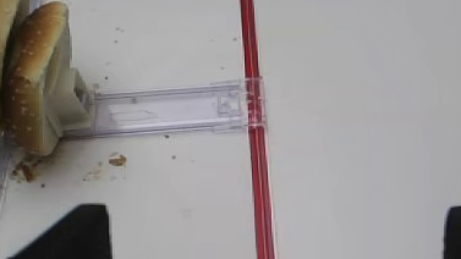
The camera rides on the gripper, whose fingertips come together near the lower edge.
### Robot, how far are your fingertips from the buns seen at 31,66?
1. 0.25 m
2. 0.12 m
1

